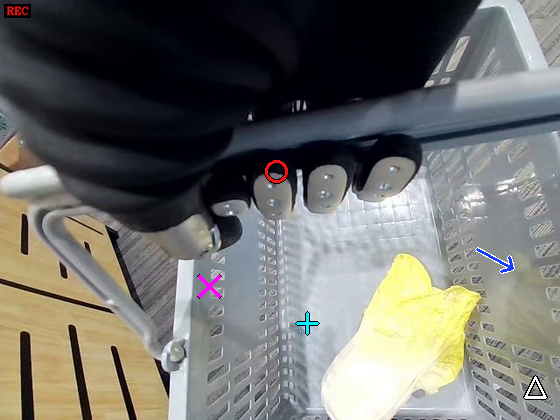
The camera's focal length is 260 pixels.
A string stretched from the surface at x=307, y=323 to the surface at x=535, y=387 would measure 20.4 cm.
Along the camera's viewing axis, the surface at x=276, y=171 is 7.7 cm out.
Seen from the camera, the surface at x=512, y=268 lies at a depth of 19.0 cm.
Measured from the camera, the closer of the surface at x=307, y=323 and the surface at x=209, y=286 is the surface at x=209, y=286.
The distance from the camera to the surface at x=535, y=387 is 17.6 cm.
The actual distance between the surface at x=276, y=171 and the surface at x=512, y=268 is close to 21.0 cm.
